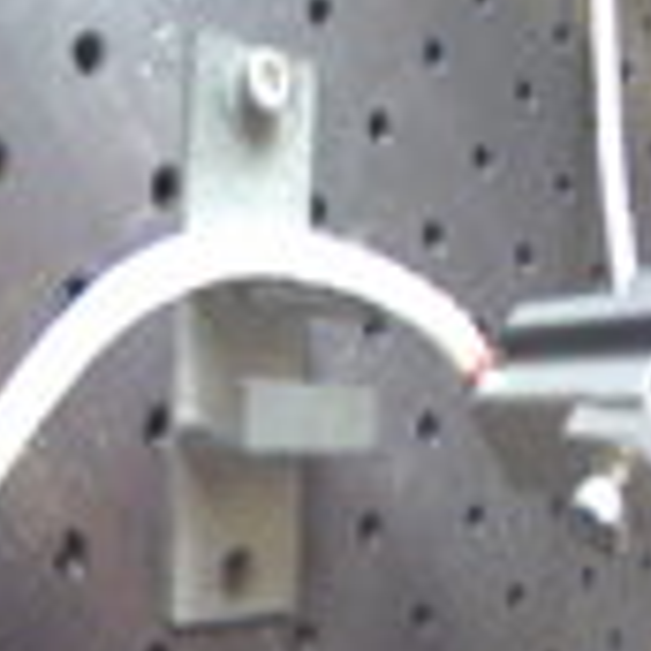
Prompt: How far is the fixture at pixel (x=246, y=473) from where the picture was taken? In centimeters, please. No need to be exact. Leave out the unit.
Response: 16

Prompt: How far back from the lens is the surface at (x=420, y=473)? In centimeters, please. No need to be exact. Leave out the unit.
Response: 19

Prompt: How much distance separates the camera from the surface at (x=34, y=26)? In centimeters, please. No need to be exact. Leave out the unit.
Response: 14

